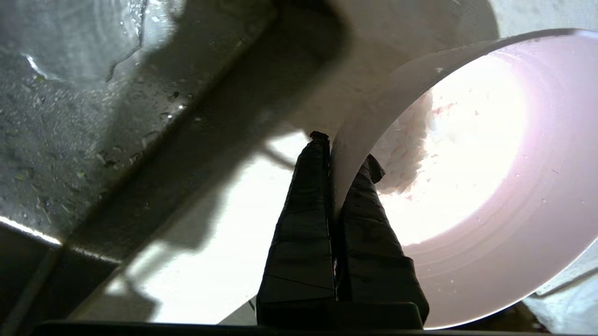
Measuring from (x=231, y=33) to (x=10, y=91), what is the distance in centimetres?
25.6

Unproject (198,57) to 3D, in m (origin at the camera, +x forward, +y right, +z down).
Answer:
(0.350, -0.121, -0.132)

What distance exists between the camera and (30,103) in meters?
0.349

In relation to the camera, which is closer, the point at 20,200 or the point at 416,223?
the point at 416,223

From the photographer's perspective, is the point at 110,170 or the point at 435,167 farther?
the point at 110,170

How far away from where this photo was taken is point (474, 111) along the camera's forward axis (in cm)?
14.8

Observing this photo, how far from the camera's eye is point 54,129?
0.370 m

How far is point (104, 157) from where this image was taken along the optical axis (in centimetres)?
39.9

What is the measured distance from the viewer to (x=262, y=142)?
0.647 feet

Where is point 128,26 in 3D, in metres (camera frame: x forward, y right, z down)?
(0.320, -0.185, -0.154)

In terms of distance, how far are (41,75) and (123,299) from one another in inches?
10.57

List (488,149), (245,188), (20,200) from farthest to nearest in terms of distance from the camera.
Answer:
(20,200)
(245,188)
(488,149)

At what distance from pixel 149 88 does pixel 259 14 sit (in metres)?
0.156

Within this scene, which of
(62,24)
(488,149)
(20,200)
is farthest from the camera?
(20,200)

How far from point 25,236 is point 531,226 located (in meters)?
0.600

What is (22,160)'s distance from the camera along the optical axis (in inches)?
15.14

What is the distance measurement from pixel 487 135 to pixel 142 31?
34.3 centimetres

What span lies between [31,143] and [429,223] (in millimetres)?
462

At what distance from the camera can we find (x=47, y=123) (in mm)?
365

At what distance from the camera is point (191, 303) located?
0.890 feet

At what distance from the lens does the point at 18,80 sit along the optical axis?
33.3cm

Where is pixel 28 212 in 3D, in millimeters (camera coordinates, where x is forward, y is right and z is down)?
(427, -391, 58)

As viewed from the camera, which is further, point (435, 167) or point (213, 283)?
point (213, 283)
